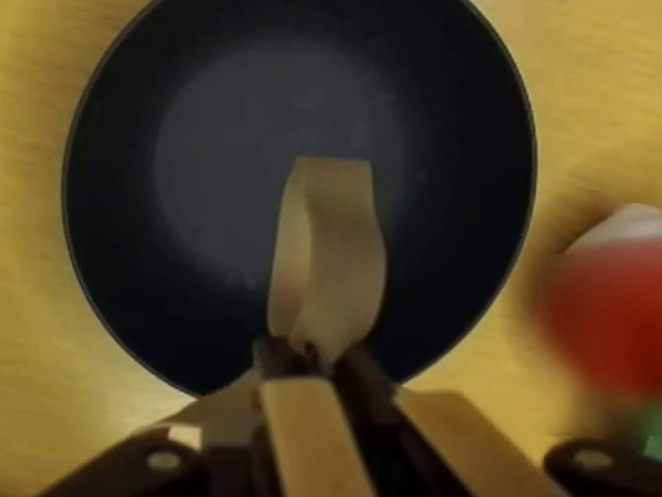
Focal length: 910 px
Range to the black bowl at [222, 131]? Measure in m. The depth is 0.372 m.
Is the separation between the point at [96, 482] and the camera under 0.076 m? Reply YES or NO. NO
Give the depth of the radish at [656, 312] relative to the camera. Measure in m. The depth is 0.387 m.
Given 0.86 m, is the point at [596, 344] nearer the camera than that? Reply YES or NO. YES
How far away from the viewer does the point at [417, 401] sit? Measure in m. 0.146 m from the camera.
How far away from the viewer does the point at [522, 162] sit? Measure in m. It's about 0.350 m away.
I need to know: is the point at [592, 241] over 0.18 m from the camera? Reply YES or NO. YES
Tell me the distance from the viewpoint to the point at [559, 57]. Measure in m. Somewhere near 0.411 m.
